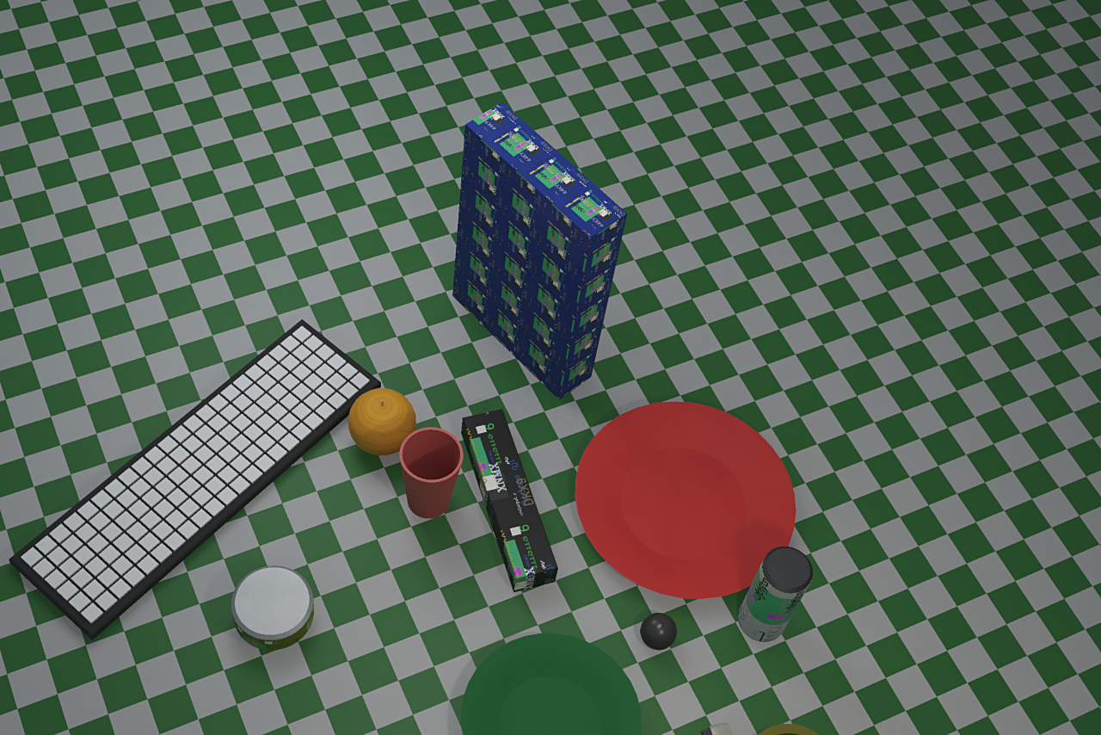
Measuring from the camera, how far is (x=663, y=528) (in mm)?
1724

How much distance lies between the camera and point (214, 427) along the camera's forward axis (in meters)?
1.72

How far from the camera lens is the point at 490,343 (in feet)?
6.05

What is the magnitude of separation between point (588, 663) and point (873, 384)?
1.724 feet

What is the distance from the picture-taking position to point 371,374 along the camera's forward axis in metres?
1.79

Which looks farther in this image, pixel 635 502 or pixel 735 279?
pixel 735 279

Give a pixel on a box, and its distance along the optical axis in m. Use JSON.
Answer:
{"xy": [534, 249], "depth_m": 1.652}

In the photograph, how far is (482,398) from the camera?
70.87 inches

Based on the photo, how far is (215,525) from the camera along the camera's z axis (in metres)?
1.66

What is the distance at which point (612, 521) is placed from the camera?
1.72m

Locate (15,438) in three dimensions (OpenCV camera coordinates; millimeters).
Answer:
(-601, 80, 1711)

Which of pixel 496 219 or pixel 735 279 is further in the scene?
pixel 735 279

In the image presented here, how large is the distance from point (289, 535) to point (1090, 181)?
1.19 metres

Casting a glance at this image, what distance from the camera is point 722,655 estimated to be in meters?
1.65

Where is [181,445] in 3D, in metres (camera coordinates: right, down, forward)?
(-0.415, 0.088, 1.711)

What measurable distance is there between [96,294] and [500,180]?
543mm

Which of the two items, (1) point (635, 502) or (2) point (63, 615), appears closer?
(2) point (63, 615)

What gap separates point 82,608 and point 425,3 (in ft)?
3.28
